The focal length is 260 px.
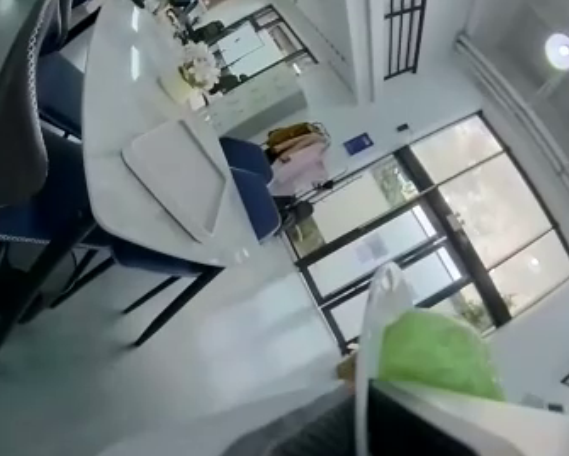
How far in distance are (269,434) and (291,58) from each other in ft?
20.886

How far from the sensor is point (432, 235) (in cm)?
396.6

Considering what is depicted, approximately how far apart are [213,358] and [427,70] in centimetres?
596.8

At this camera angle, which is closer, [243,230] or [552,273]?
[243,230]

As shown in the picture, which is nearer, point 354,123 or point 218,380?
point 218,380

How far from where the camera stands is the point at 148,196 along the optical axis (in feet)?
1.774

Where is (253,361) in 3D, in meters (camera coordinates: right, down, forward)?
(-0.328, 1.215, 2.224)

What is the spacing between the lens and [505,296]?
3194 mm

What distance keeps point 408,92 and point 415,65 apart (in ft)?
2.026

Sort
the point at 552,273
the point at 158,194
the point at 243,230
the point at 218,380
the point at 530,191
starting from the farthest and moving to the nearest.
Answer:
the point at 530,191 > the point at 552,273 > the point at 218,380 > the point at 243,230 > the point at 158,194

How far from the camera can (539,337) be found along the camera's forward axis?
2.571 m

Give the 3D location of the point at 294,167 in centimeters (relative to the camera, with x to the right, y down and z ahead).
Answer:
(15.3, -102.4, 436.5)

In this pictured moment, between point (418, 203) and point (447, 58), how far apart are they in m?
3.394

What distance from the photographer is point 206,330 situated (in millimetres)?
1909

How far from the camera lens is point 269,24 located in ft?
17.800

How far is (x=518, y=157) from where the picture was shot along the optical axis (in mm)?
3531

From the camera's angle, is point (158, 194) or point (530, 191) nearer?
point (158, 194)

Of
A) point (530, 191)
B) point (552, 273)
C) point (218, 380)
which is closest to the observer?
point (218, 380)

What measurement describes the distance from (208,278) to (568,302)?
17.285ft

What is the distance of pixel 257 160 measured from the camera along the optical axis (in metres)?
1.646

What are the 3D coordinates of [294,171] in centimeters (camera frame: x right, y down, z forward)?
(15.7, -97.7, 441.5)

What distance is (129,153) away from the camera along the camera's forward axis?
519 mm

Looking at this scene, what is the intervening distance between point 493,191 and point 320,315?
156.71 inches
